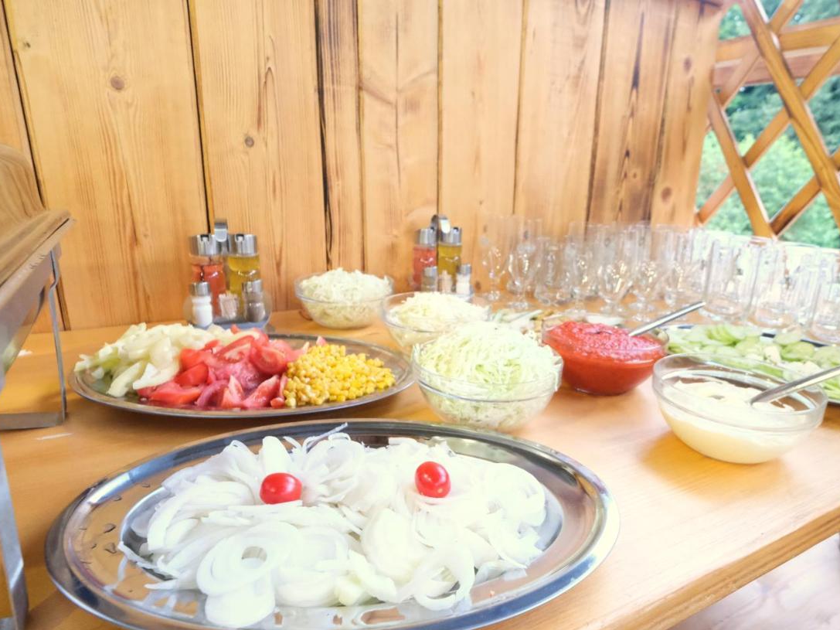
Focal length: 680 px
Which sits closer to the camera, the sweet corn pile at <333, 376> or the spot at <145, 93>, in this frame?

The nearer one is the sweet corn pile at <333, 376>.

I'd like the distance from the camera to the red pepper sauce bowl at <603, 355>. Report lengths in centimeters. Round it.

Somewhere near 81 cm.

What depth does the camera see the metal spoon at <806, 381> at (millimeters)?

Approximately 720 mm.

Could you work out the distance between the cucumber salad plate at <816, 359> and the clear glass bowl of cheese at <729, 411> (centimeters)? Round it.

My estimate is 31 cm.

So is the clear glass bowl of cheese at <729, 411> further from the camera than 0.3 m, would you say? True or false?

True.

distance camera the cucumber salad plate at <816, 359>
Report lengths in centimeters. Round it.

Maybe 91 cm.

